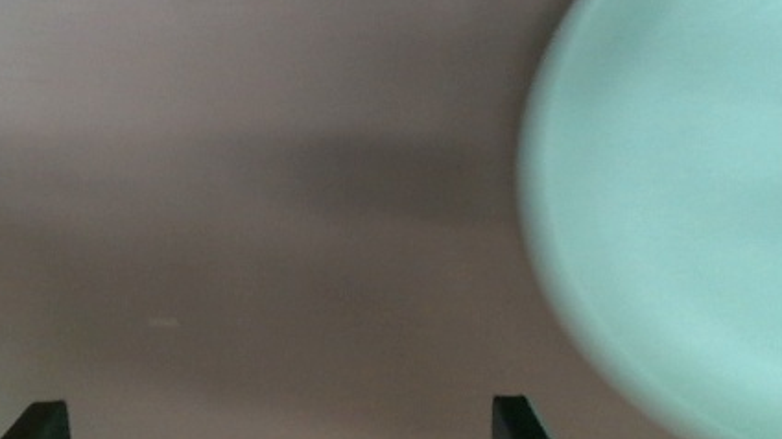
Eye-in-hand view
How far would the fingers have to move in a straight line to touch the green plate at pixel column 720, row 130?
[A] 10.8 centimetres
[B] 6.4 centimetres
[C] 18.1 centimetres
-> C
